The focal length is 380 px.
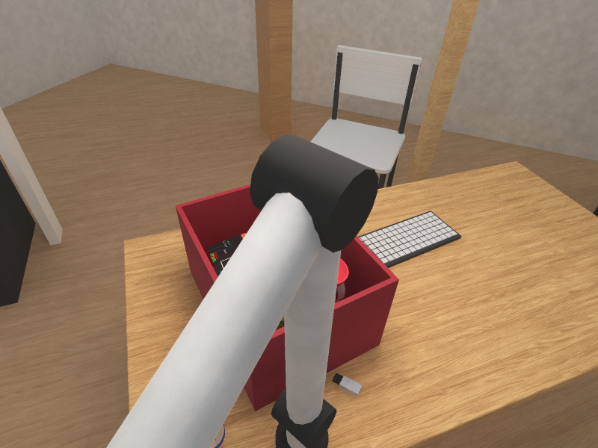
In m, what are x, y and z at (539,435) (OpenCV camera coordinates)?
(0.851, 0.750, 1.361)

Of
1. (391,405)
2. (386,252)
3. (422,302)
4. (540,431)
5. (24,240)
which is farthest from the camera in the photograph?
(24,240)

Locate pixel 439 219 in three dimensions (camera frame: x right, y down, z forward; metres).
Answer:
(0.424, -0.015, 1.163)

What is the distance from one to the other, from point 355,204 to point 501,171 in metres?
1.323

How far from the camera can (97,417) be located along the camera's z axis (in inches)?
53.72

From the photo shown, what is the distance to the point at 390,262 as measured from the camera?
102.1 cm

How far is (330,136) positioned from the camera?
2024mm

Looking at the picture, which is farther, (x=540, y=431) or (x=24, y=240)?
(x=24, y=240)

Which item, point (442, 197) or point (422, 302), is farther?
point (442, 197)

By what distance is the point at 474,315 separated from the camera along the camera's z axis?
0.916m

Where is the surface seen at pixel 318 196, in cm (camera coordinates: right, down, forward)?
(1.4, -2.0, 27.2)

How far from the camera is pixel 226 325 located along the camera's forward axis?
242mm

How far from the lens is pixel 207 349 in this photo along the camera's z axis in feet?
0.775

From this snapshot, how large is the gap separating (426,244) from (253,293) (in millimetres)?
909

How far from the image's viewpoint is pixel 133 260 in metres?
1.020

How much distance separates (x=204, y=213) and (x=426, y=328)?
576mm

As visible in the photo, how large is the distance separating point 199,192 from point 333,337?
185.4 centimetres

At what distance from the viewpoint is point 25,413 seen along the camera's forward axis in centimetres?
136.9

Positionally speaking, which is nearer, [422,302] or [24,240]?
[422,302]

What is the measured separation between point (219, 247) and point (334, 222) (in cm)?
66.3

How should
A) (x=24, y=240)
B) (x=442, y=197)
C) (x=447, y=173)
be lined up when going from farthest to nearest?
(x=447, y=173) → (x=24, y=240) → (x=442, y=197)

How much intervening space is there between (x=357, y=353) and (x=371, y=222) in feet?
1.503

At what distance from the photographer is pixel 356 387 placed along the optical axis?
762mm
